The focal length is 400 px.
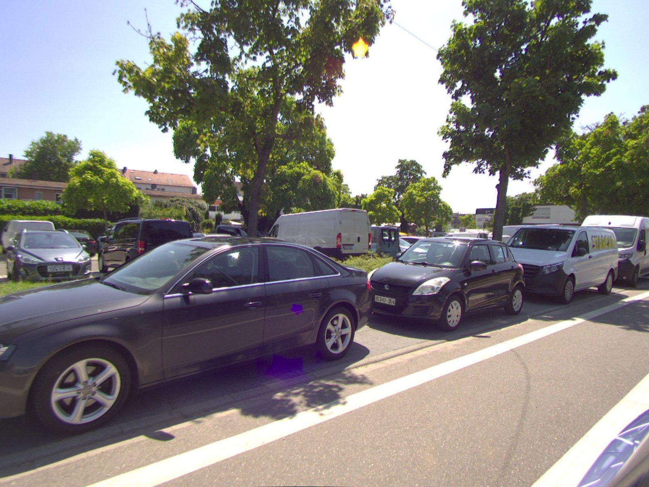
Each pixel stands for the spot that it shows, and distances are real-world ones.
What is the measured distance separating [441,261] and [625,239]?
9988 millimetres

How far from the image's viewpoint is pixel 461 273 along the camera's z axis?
22.9ft

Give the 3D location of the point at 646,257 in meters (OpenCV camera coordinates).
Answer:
(11.29, 0.47, 14.74)

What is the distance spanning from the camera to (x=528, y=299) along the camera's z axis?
1025 cm

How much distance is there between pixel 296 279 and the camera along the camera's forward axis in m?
4.55

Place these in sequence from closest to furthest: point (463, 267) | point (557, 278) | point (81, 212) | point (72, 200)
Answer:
point (463, 267) → point (557, 278) → point (72, 200) → point (81, 212)

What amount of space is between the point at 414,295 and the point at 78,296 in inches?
189

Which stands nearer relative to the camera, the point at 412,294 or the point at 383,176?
the point at 412,294

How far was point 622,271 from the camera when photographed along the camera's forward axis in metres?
14.0

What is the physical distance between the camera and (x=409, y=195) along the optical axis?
5384 centimetres

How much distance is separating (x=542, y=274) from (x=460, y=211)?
1939 inches

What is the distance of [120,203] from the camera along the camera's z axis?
29.0 metres

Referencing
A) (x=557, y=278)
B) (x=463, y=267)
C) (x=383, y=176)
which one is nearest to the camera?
(x=463, y=267)

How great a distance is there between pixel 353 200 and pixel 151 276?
66.4 meters

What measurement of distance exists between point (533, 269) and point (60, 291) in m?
9.89

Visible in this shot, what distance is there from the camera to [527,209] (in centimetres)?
6538

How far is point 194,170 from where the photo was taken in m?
34.0

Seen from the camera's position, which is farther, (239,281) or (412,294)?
(412,294)

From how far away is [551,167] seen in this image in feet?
72.1

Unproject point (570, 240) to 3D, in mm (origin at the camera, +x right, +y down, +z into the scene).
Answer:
(6267, -66, 10609)

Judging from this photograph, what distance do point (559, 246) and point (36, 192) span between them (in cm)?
6571

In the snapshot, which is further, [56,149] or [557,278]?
[56,149]

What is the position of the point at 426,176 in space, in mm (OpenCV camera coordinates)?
(13576, -8684, 54746)
